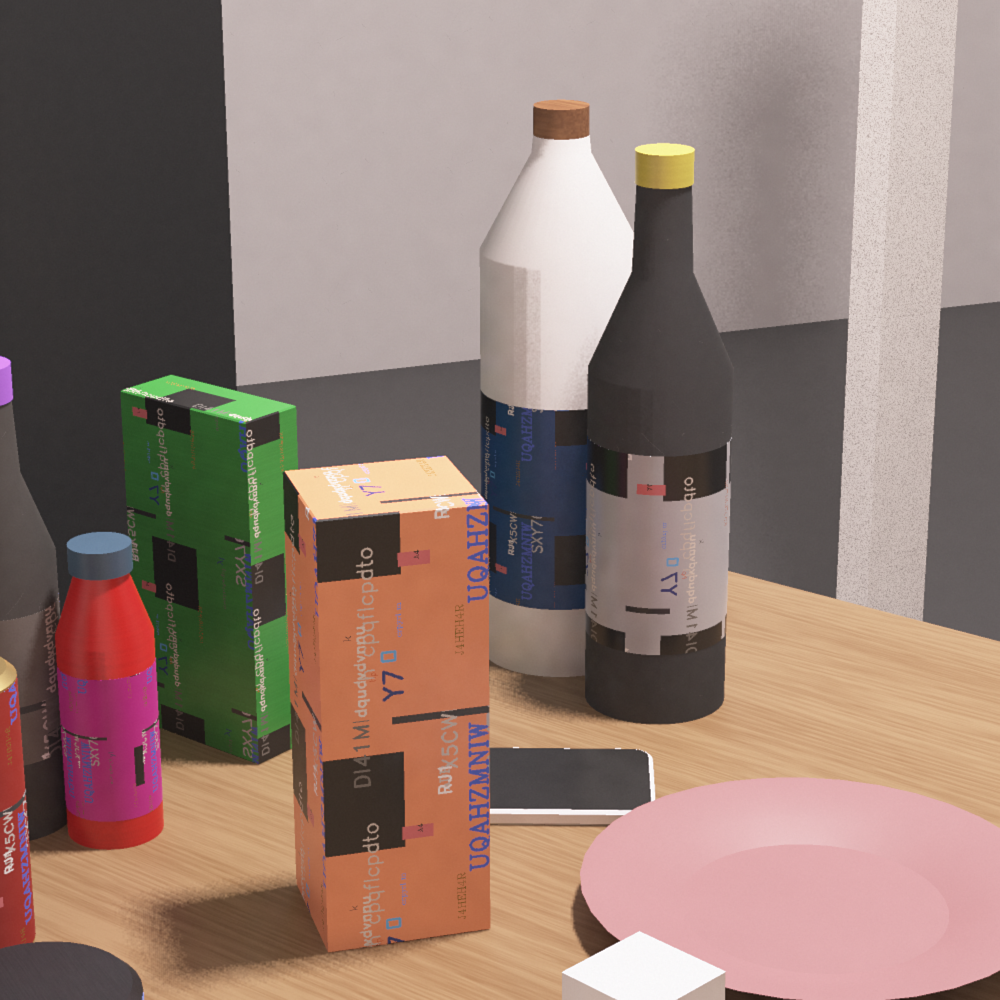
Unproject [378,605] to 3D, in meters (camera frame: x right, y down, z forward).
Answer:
(-0.051, 0.044, 1.057)

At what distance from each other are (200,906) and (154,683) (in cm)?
11.2

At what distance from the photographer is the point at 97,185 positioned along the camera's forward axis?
1.645 meters

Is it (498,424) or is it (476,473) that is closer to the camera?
(498,424)

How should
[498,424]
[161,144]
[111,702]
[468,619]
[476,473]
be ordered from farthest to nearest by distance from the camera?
[476,473] > [161,144] > [498,424] > [111,702] > [468,619]

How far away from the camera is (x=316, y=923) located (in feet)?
3.687

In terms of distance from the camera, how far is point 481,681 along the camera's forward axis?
3.551 feet

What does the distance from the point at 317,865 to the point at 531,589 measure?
1.012 feet

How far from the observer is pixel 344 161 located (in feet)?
13.844

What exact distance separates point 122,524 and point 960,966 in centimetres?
82.4

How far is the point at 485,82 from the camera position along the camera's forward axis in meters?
4.268

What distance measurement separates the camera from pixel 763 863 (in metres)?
1.174

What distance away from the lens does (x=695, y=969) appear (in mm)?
999

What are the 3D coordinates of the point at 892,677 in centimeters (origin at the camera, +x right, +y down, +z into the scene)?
(21.8, 9.8, 139.0)

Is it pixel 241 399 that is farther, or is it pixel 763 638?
pixel 763 638

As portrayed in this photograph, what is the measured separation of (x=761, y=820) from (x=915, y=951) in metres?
0.128

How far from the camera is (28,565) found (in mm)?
1166

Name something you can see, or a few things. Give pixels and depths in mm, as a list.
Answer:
- bottle [658, 473]: 1285 mm
